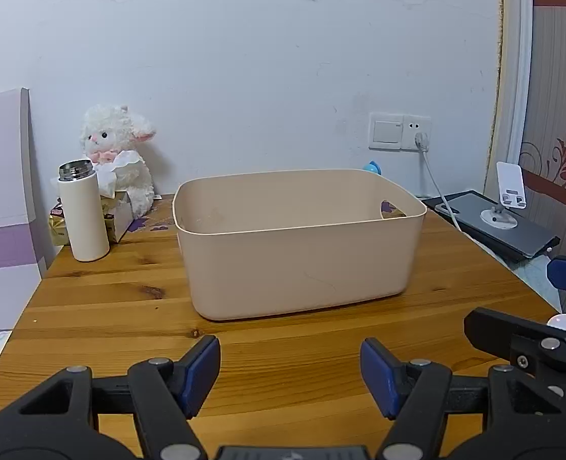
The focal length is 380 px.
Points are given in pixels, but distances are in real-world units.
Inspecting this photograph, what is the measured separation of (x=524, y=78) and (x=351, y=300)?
872 mm

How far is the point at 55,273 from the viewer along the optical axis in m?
0.515

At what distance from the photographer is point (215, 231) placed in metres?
0.568

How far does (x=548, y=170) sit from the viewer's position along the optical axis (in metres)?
0.820

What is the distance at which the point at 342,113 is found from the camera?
2.788 feet

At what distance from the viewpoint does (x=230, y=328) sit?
0.419 meters

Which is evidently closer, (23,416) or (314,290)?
(23,416)

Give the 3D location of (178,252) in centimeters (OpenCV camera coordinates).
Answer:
(-16.5, 3.5, 58.6)

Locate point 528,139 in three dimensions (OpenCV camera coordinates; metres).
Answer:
(0.685, -0.265, 0.882)

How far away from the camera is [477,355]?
0.366m

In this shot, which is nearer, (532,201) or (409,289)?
(409,289)

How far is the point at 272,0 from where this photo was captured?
70.8 cm

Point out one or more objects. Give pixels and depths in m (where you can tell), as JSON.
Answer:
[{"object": "white plush lamb", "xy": [120, 156], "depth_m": 0.668}, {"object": "beige plastic bin", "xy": [297, 252], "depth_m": 0.390}, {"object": "wooden table", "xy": [114, 307], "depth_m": 0.448}, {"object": "white phone stand", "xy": [507, 222], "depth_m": 0.807}, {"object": "white cable", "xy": [423, 145]}, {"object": "white thermos", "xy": [84, 211], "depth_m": 0.521}]

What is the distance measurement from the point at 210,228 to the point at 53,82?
51.9cm

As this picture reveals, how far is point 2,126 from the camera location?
0.626 metres

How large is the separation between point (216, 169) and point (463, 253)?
0.549m

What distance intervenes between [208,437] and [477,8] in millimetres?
1085

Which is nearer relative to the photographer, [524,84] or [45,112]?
[45,112]
